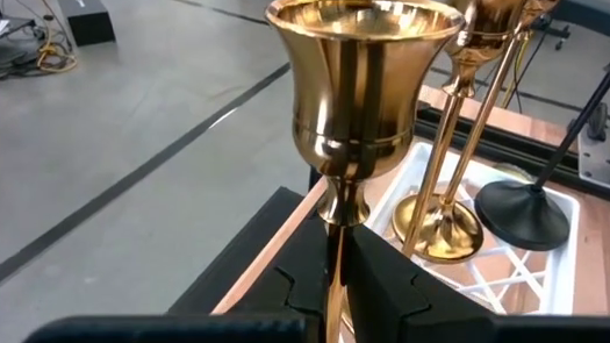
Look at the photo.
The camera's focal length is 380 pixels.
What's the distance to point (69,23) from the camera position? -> Roughly 264.2 centimetres from the viewpoint.
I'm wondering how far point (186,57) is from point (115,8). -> The distance is about 125.8 centimetres.
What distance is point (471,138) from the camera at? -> Depth: 23.4 centimetres.
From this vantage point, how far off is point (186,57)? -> It's roughly 270.1 centimetres from the lens.
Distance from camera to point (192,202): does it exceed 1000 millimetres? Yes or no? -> Yes.
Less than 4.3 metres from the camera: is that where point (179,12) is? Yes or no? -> Yes.
